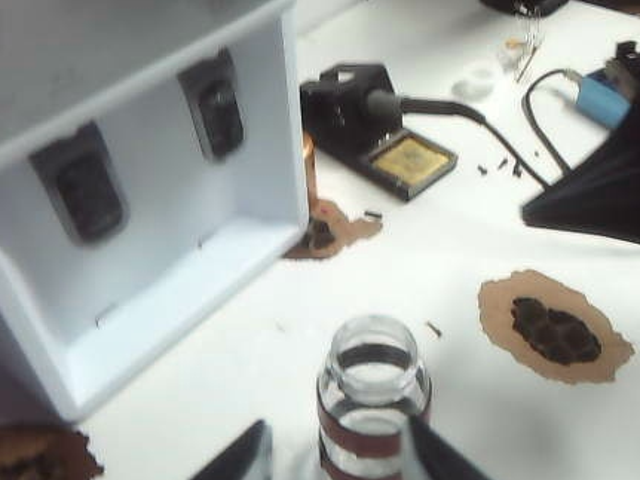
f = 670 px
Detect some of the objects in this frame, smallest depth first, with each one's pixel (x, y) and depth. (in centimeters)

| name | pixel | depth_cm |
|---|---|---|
| brown stained patch | [550, 327] | 49.0 |
| brown stained patch | [330, 231] | 56.7 |
| black soldering iron holder | [336, 112] | 61.9 |

